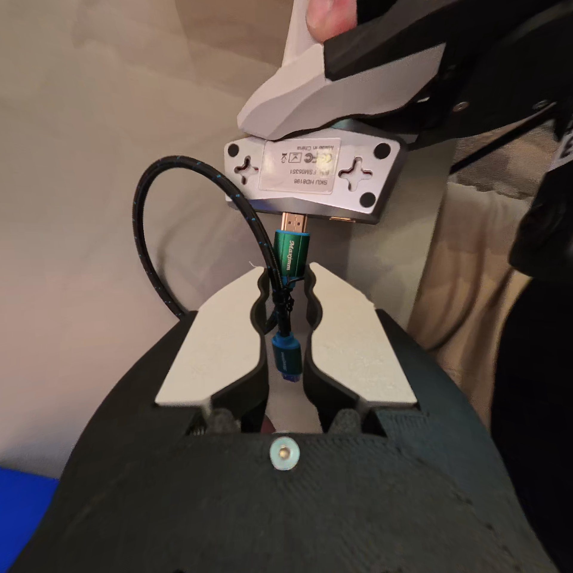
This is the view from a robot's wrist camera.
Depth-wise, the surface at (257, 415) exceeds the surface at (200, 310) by 11.9 centimeters.
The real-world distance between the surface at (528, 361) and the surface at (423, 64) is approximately 24.9 centimeters.
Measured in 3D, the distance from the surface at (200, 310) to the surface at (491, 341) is 27.6 centimeters.
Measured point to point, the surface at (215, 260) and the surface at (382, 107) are 15.7 centimeters apart.
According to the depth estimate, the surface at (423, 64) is 8.6 centimeters from the camera.
